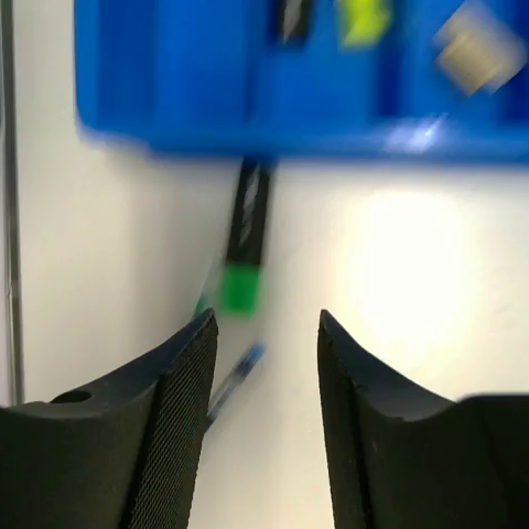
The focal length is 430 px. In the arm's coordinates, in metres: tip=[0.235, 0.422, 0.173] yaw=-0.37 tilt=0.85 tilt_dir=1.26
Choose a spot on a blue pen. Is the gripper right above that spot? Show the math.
Blue pen: at (238, 374)
Going straight down, the gripper lands at: (290, 285)
Error right in the picture ≈ -0.036 m
Error up in the picture ≈ -0.064 m
Picture right, in the arm's axes = (cos(yaw), sin(yaw)) = (cos(-0.37), sin(-0.37)) = (0.932, -0.362)
Picture up, in the arm's axes = (-sin(yaw), cos(yaw)) = (0.362, 0.932)
Move = error right · picture right + error up · picture up = -0.036 · (0.932, -0.362) + (-0.064) · (0.362, 0.932) = (-0.057, -0.047) m
New position = tip + move = (0.235, 0.422) + (-0.057, -0.047) = (0.178, 0.375) m
Length of the move = √((-0.057)² + (-0.047)²) = 0.074 m
Lined up (within 0.02 m)? 0.074 ≥ 0.02, so no
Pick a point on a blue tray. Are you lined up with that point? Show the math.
Blue tray: at (180, 76)
Going straight down, the gripper lands at: (290, 285)
Error right in the picture ≈ -0.078 m
Error up in the picture ≈ 0.147 m
Picture right, in the arm's axes = (cos(yaw), sin(yaw)) = (cos(-0.37), sin(-0.37)) = (0.932, -0.362)
Picture up, in the arm's axes = (-sin(yaw), cos(yaw)) = (0.362, 0.932)
Move = error right · picture right + error up · picture up = -0.078 · (0.932, -0.362) + 0.147 · (0.362, 0.932) = (-0.019, 0.165) m
New position = tip + move = (0.235, 0.422) + (-0.019, 0.165) = (0.216, 0.587) m
Length of the move = √((-0.019)² + 0.165²) = 0.166 m
Lined up (within 0.02 m)? 0.166 ≥ 0.02, so no
